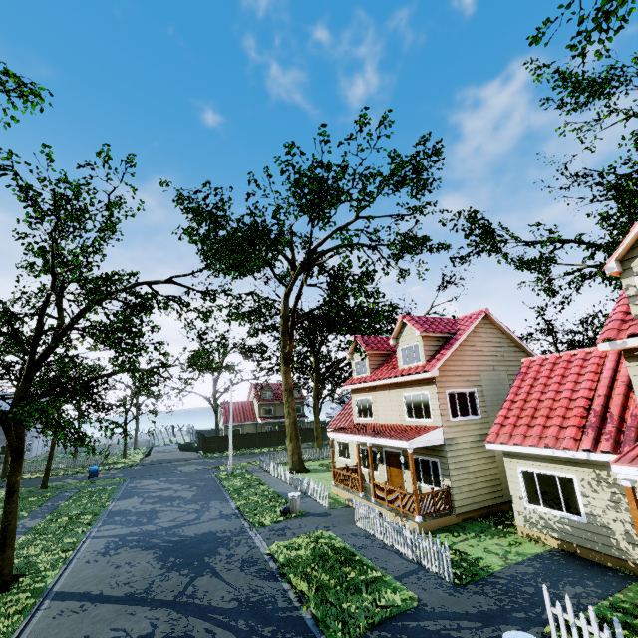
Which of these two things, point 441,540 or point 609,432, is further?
point 441,540

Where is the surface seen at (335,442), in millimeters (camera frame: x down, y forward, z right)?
(9835, 25484, 1314)

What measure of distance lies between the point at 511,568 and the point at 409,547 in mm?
3037

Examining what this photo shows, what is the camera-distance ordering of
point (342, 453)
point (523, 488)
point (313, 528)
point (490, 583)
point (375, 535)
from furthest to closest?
point (342, 453) > point (313, 528) > point (375, 535) > point (523, 488) > point (490, 583)

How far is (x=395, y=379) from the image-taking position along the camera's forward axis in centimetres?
1677

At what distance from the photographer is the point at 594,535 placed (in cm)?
973

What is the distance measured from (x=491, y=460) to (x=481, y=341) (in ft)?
18.9

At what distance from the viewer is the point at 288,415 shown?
27359 millimetres

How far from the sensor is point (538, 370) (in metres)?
13.7

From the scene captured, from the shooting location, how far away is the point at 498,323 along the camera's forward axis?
17.3 meters

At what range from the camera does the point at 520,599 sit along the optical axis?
8.27m

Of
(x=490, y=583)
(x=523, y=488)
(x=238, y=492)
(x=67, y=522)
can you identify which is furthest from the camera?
(x=238, y=492)

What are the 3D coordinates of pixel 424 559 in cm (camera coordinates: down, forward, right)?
(789, 1046, 345)

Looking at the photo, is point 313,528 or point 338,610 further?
point 313,528

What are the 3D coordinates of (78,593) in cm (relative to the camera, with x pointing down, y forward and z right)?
(871, 1012, -764)

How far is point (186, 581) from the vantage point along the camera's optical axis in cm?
1045

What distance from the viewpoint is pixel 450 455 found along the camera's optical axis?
1406cm

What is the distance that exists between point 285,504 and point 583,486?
13.4m

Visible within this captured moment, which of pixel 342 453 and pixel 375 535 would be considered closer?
pixel 375 535

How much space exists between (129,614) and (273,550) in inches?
189

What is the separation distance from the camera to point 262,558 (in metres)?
11.8

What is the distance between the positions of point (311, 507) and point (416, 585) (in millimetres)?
8627

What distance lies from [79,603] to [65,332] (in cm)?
903
